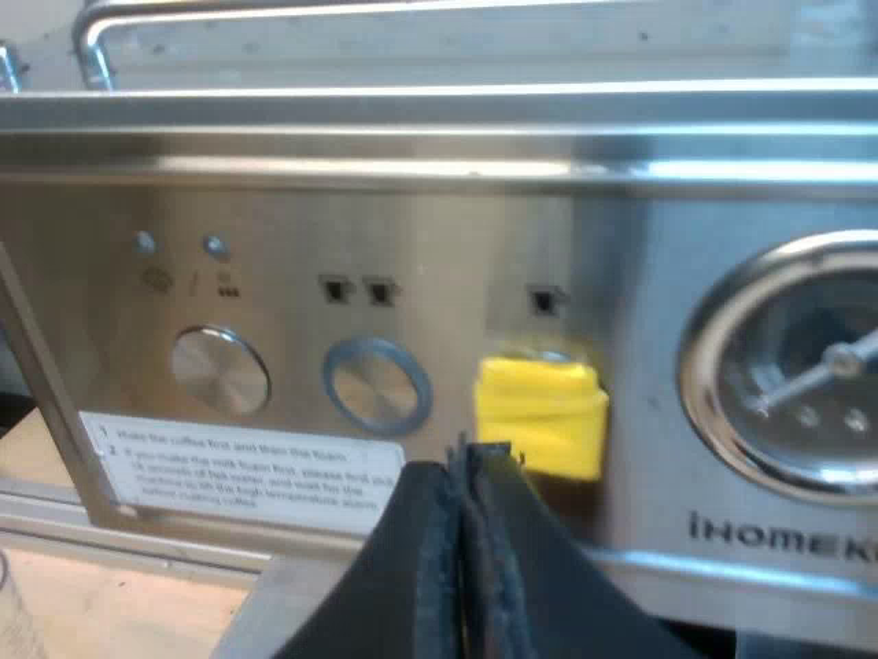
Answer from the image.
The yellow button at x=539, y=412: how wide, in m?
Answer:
around 0.021 m
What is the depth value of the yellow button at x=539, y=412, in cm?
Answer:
around 13.4 cm
